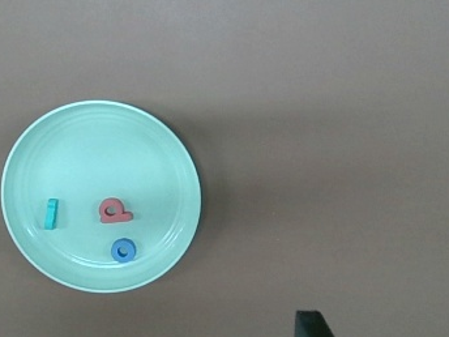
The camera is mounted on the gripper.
- would the green plate be more than 0.43 m across
(yes/no)
- no
